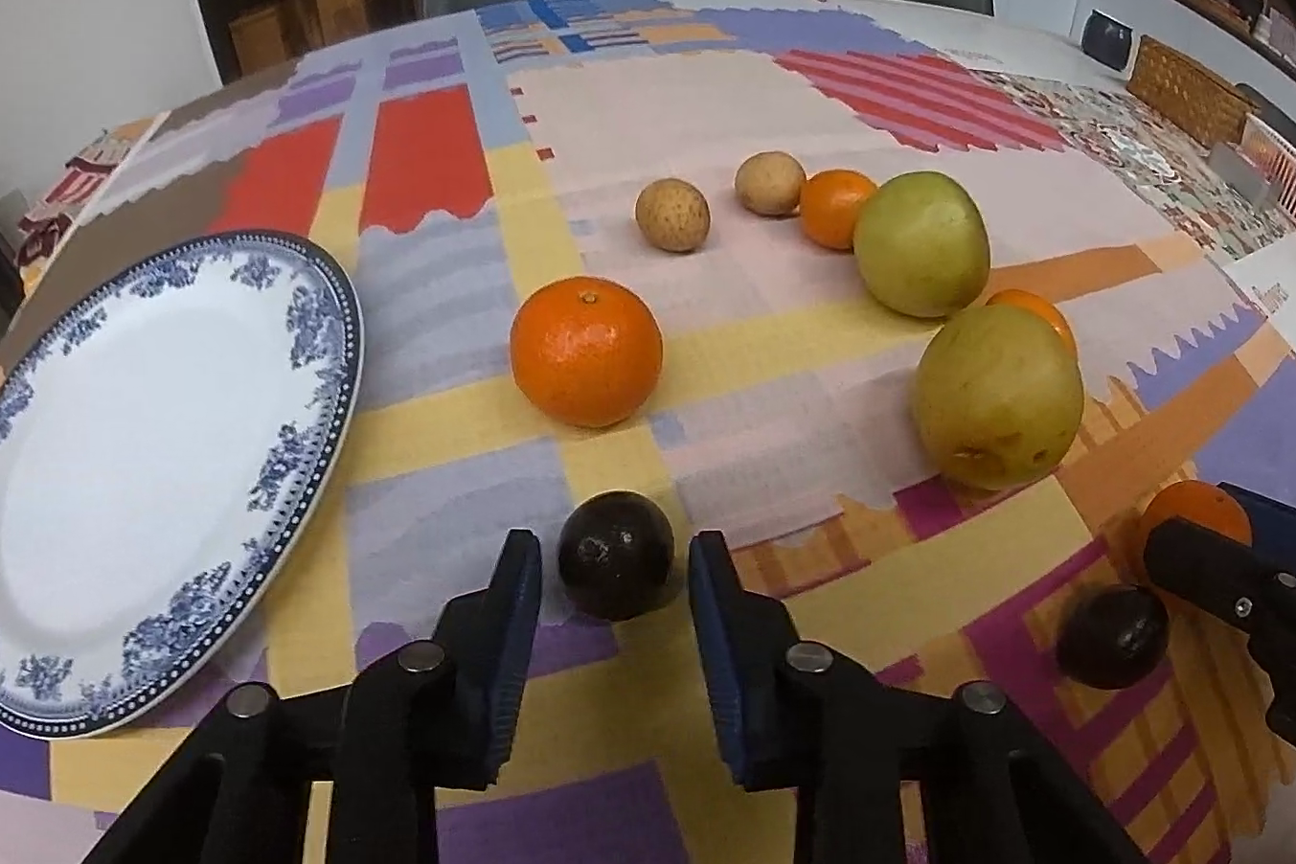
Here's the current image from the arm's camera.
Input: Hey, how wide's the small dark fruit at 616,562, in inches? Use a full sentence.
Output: A gripper closing on the small dark fruit at 616,562 needs an opening of about 1.0 inches.
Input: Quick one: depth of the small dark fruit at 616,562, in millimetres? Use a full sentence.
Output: The range from the camera to the small dark fruit at 616,562 is 114 millimetres.
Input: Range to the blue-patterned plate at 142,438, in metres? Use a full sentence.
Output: The blue-patterned plate at 142,438 appears at a camera distance of 0.157 metres.
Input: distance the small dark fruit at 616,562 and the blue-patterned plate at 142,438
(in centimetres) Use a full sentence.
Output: Measured point to point, the small dark fruit at 616,562 and the blue-patterned plate at 142,438 are 17.2 centimetres apart.
